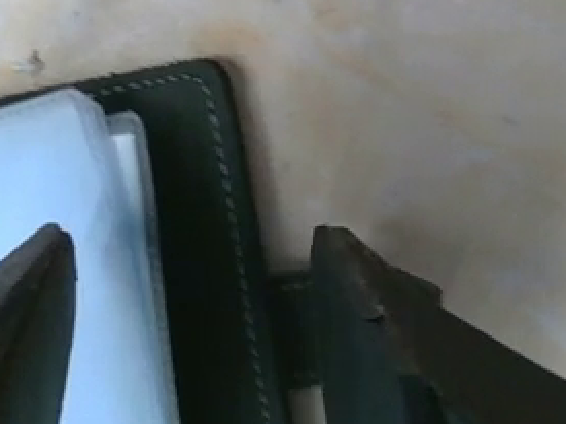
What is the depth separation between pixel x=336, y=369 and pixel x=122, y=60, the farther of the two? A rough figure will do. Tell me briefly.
Estimated 4cm.
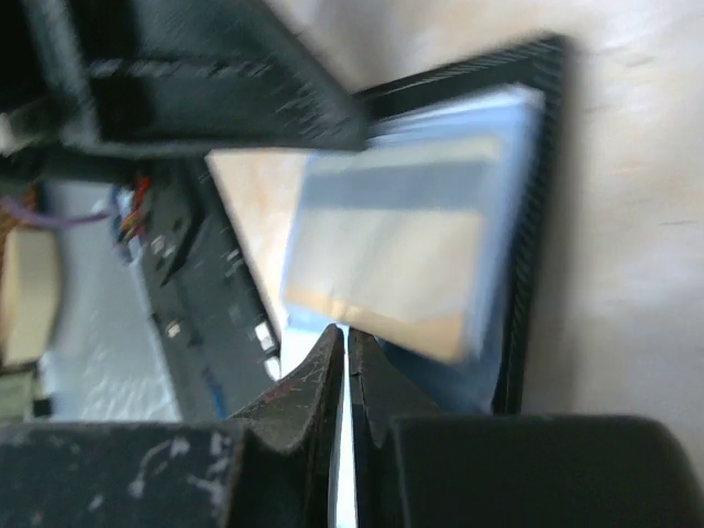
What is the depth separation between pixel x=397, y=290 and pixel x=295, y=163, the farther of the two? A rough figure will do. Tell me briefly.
Estimated 7cm.
